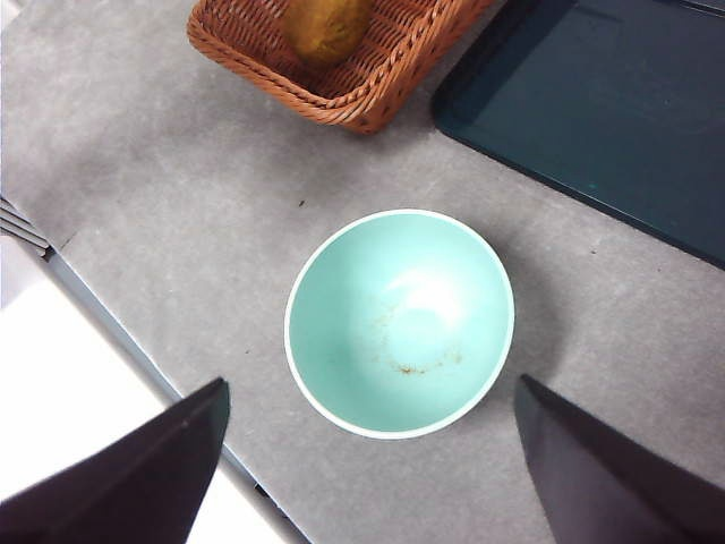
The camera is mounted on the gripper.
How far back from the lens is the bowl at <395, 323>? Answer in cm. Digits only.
31.6
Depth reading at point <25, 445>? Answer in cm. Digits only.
36.4
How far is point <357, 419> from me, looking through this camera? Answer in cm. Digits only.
26.5
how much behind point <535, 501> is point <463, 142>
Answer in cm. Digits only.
8.9
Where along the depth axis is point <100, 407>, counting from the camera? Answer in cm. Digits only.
35.7
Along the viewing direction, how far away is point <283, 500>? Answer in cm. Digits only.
29.7
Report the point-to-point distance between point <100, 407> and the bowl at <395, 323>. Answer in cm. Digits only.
21.7
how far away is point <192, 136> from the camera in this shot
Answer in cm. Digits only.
43.2
